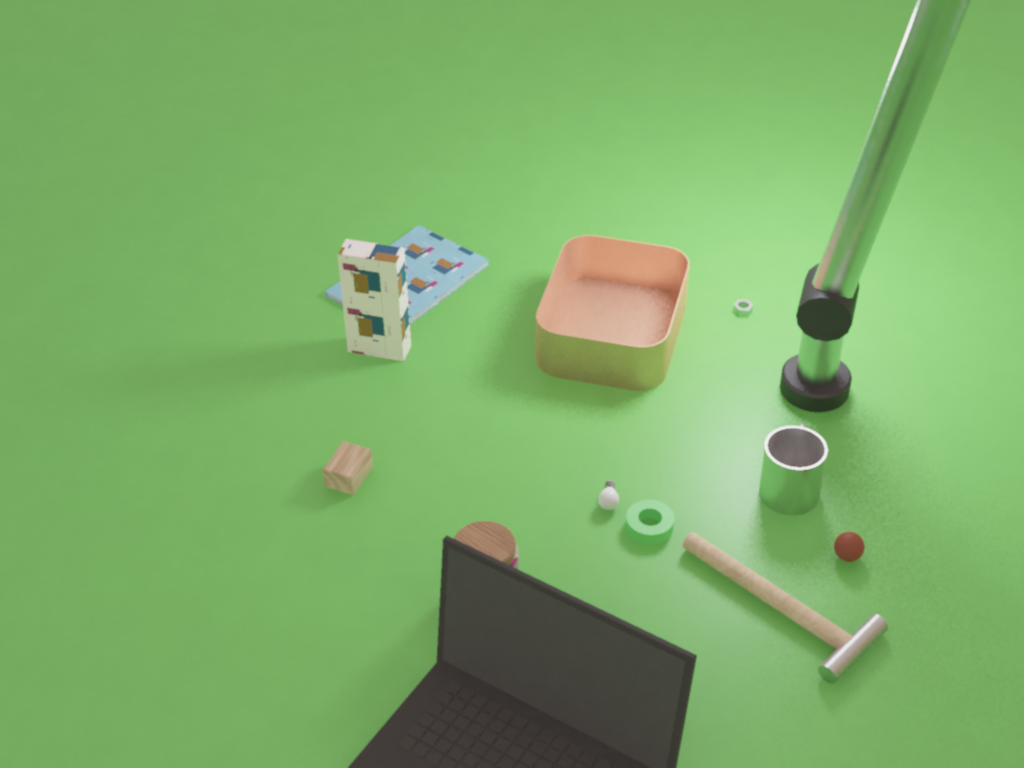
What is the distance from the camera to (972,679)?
195.8 cm

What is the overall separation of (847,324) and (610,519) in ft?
1.382

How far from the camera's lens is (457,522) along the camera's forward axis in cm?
216.1

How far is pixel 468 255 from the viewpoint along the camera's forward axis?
101.55 inches

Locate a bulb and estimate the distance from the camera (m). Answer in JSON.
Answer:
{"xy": [609, 496], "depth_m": 2.156}

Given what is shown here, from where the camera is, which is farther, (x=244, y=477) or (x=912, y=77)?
(x=244, y=477)

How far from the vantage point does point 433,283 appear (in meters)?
2.527

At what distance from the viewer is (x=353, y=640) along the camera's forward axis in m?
2.013

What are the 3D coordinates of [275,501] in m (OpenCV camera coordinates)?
(-0.323, 0.160, 2.193)

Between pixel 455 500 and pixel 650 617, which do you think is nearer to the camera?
pixel 650 617

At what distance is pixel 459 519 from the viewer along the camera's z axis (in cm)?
216.5

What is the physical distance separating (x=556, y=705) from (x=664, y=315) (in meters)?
0.782

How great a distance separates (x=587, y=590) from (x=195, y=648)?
50.1 centimetres

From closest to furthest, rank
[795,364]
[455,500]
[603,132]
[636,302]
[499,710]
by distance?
[499,710]
[455,500]
[795,364]
[636,302]
[603,132]

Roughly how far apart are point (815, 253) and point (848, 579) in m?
0.691

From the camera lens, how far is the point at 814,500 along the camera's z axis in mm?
2160

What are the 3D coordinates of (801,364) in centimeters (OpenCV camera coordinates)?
(41.4, -2.8, 229.7)

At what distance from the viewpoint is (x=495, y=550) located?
1.978 metres
